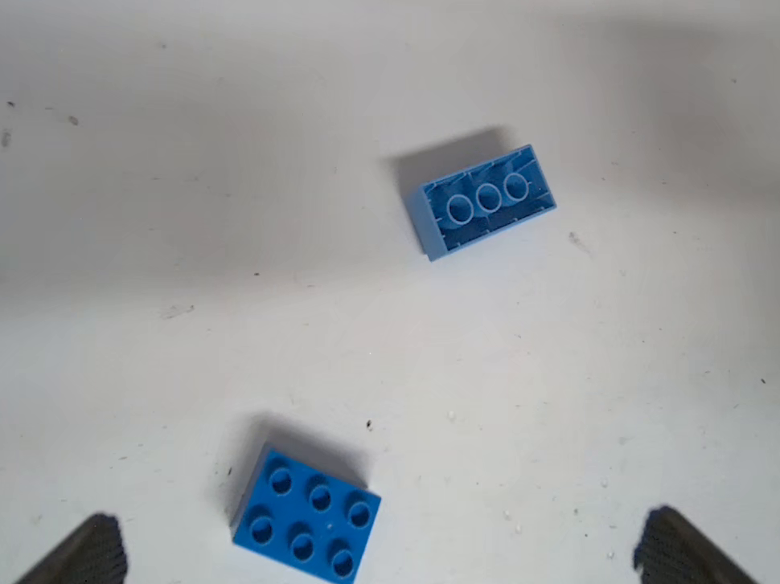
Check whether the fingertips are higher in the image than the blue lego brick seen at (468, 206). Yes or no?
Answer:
No
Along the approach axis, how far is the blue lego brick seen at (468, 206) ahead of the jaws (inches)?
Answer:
Roughly 6.3 inches
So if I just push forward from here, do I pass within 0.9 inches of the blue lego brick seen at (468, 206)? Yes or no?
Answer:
No
